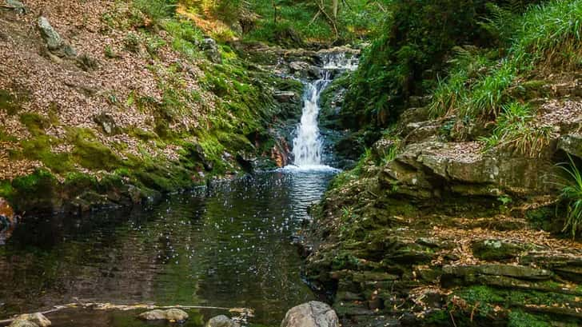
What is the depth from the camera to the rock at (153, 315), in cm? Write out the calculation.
Edges: (138, 315), (165, 315)
Real size parallel to the image plane ~ 29.6 cm
Apparent size = 165 - 138 = 27 px
Focal length ~ 480 px
Depth = focal length * real size / apparent size = 480 * 29.6 / 27 = 526.2 cm
